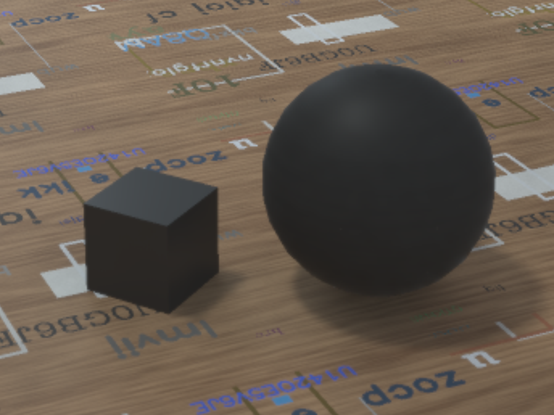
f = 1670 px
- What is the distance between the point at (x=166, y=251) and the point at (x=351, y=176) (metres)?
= 0.059
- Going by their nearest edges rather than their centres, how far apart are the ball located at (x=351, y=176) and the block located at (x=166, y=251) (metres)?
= 0.013
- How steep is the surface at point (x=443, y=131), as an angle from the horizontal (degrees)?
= 48
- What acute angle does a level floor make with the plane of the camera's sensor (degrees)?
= 63
